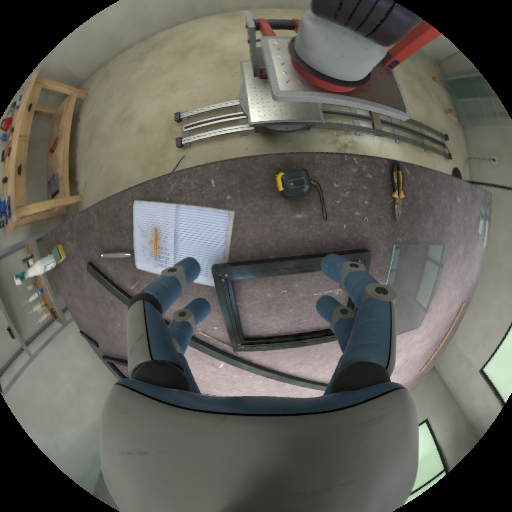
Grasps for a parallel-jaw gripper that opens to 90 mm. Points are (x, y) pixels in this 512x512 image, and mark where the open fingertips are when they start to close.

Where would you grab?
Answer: [[386, 186], [405, 189]]

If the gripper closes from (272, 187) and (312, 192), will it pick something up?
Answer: Yes

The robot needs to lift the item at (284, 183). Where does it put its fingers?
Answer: [[273, 189], [312, 180]]

